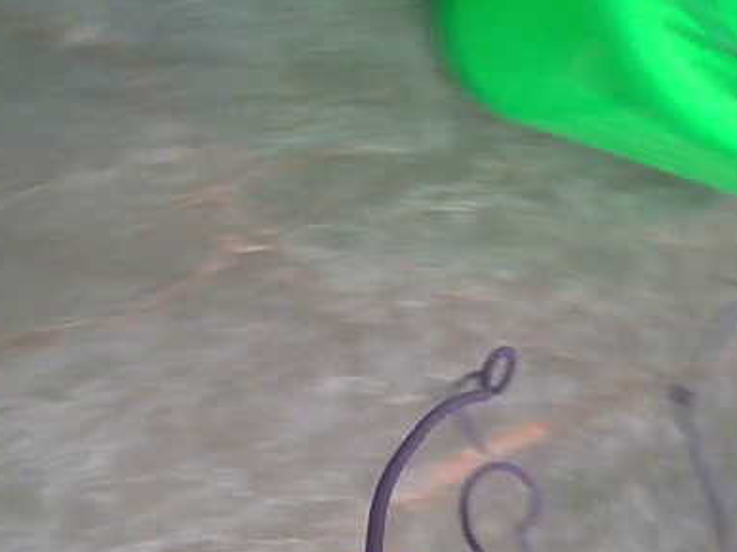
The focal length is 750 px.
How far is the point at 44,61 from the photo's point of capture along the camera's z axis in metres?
0.192

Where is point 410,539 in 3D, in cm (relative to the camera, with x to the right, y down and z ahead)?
(1.3, 8.5, 23.7)

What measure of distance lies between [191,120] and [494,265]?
0.117m

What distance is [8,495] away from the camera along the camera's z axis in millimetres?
176

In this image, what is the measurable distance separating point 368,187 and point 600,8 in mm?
93

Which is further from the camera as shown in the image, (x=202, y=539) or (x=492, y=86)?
(x=492, y=86)

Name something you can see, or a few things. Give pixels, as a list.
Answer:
- dark cable (418, 438)

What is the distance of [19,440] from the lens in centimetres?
17.8

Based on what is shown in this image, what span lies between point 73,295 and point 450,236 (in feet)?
0.412

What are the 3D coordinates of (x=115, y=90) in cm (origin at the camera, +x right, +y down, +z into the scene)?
(-6.7, -4.9, 20.1)

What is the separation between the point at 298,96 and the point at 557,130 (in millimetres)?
95

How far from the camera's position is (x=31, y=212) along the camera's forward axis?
18.6 centimetres

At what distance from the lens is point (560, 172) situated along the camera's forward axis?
11.48 inches

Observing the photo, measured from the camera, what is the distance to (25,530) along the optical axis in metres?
0.177

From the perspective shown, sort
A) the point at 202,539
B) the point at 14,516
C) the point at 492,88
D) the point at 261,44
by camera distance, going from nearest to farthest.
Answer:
the point at 14,516 → the point at 202,539 → the point at 261,44 → the point at 492,88

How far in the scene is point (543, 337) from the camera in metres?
0.278

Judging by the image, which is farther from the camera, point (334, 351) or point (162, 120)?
point (334, 351)

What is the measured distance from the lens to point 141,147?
20.3 centimetres
